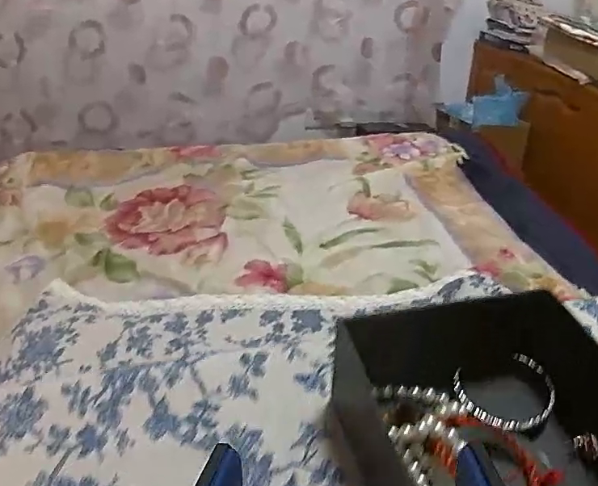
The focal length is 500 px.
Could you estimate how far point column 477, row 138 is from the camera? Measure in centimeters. 143.8 cm
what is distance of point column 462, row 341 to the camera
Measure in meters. 0.255 m
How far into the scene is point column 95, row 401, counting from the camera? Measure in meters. 0.254 m
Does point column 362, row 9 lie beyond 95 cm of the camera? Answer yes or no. Yes
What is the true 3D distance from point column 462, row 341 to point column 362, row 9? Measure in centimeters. 191.0 cm
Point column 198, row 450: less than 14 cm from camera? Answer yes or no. No
